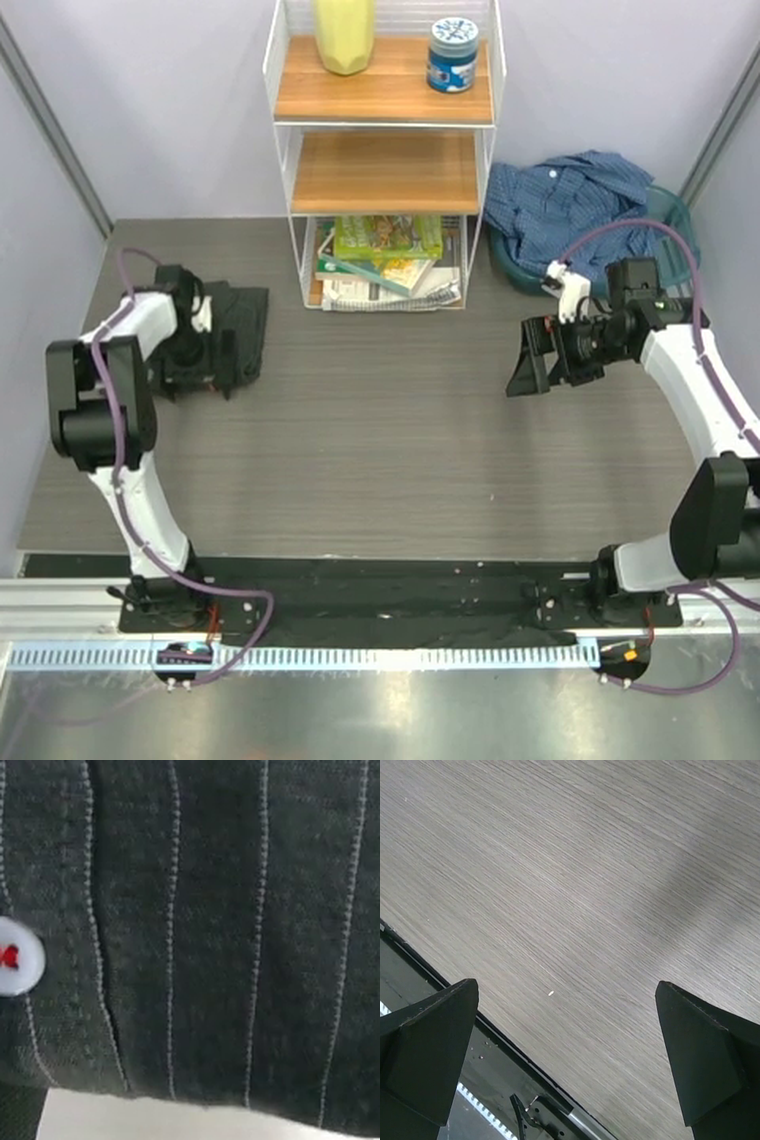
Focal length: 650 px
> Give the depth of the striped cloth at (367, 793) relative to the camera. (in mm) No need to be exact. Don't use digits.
Eighty-three millimetres
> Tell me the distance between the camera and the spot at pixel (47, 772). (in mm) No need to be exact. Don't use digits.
Ninety-one millimetres
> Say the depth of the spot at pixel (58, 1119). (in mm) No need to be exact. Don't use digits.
One hundred ninety-two millimetres
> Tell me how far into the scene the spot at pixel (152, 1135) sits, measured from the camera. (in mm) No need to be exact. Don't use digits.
One hundred ninety-three millimetres
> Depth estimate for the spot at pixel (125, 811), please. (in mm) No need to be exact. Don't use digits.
Ninety-one millimetres
